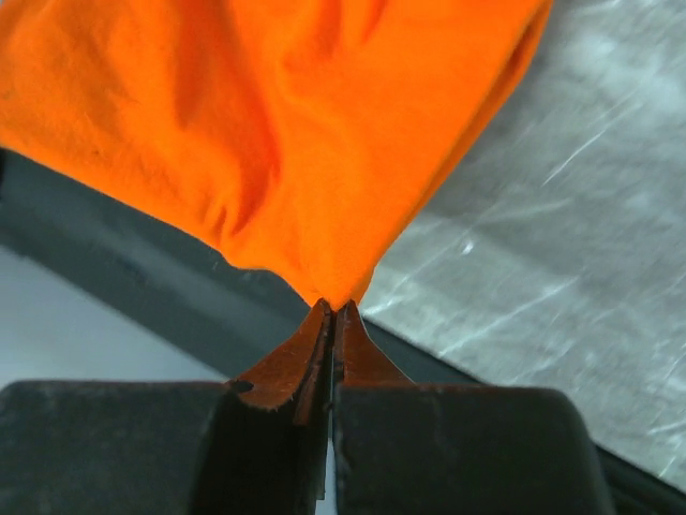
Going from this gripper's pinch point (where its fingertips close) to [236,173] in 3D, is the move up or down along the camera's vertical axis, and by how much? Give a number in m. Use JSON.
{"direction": "up", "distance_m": 0.051}

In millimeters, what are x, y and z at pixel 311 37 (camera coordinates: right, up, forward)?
(-16, 85, 163)

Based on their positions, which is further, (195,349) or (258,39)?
(195,349)

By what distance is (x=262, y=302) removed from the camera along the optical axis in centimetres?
28.9

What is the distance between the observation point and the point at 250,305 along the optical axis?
29.4 centimetres

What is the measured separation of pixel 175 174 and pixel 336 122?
6.8 centimetres

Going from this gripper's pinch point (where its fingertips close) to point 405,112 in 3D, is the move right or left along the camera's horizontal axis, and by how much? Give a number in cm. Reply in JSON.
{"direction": "right", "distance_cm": 2.5}

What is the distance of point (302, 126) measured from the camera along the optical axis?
6.54 inches

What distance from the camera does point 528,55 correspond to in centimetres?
16.3

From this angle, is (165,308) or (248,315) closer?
(248,315)

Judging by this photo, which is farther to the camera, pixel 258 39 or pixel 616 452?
pixel 616 452

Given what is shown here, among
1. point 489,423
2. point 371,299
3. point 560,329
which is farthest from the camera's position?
point 371,299

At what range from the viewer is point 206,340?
1.075 ft

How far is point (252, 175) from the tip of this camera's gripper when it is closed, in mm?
64

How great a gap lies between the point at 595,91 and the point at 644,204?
0.054m

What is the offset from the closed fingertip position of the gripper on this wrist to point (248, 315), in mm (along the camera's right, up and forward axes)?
(-68, -25, 150)

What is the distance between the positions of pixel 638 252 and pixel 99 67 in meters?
0.247

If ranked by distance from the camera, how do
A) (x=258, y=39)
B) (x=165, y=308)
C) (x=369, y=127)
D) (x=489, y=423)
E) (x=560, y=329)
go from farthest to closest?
1. (x=165, y=308)
2. (x=560, y=329)
3. (x=258, y=39)
4. (x=369, y=127)
5. (x=489, y=423)

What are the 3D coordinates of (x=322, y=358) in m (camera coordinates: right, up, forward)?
(-0.006, -0.023, 0.092)

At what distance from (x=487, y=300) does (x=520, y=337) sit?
0.028m

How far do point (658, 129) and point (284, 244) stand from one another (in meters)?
0.158

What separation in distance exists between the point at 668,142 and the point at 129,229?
32.3 centimetres

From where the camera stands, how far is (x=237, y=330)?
31.0 cm

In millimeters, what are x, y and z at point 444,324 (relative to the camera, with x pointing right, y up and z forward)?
(54, -41, 247)

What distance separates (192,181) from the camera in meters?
0.168

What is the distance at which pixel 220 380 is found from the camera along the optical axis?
0.344 m

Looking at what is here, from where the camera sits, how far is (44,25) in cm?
16.5
